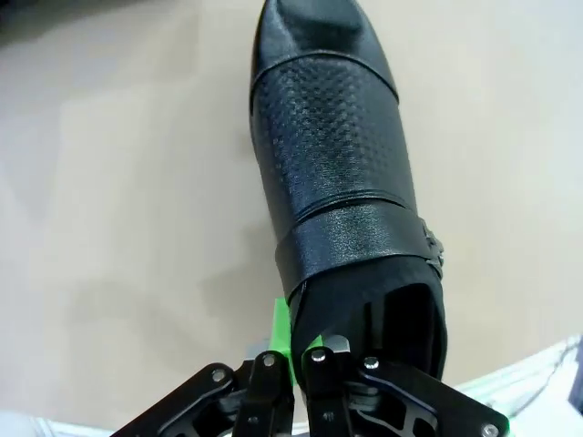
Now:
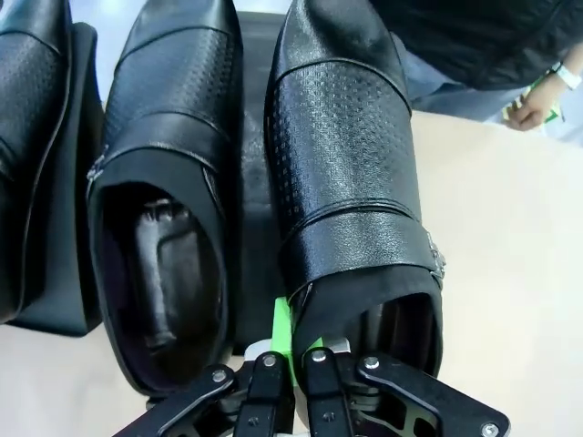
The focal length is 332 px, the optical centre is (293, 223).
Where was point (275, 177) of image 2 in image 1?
moved
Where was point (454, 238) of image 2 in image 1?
out of view
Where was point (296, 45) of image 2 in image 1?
moved
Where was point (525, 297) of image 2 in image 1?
out of view
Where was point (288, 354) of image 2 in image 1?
on the gripper
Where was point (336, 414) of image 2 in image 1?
on the gripper
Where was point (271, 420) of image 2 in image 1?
on the gripper
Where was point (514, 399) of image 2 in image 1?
[478, 135]
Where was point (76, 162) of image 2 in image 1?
out of view
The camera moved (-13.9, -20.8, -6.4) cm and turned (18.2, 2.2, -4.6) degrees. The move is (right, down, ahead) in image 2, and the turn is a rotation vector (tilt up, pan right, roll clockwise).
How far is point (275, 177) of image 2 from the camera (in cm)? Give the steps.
Match in image 1: it moved, so can't triangulate
Depth ≈ 14.3 cm
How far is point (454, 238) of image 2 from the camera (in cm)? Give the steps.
Match in image 1: out of view, so can't triangulate
Depth ≈ 33.4 cm
